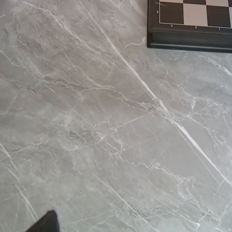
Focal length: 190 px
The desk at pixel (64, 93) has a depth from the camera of 0.293 metres.
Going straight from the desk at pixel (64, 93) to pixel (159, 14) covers 0.175 metres.
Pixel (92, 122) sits 0.278 metres from the camera.
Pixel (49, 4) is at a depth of 0.335 metres.
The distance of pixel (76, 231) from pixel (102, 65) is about 0.211 metres.
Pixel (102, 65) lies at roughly 0.299 metres from the camera.
